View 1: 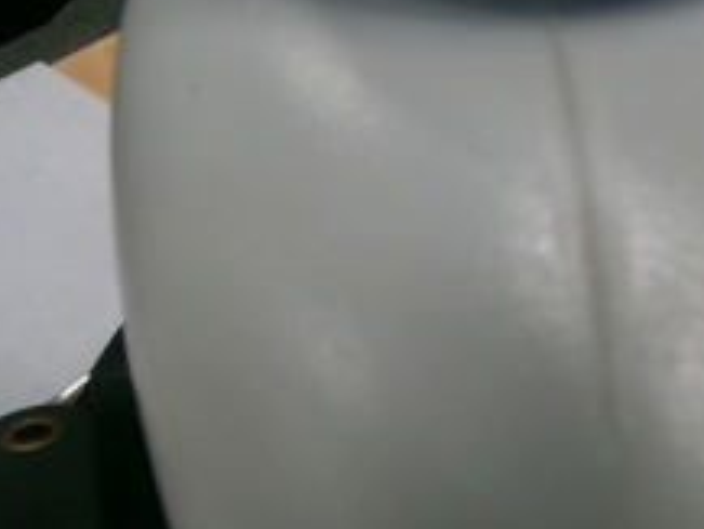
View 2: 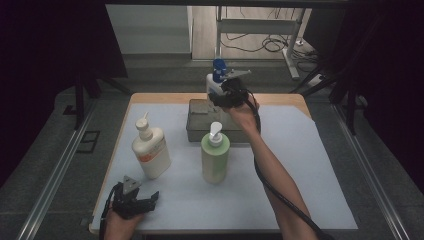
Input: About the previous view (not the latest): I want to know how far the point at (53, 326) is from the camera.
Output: 321 mm
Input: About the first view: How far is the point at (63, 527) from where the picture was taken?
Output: 59 mm
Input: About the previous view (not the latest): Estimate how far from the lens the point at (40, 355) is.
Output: 311 mm
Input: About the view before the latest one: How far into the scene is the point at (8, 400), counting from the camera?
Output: 296 mm
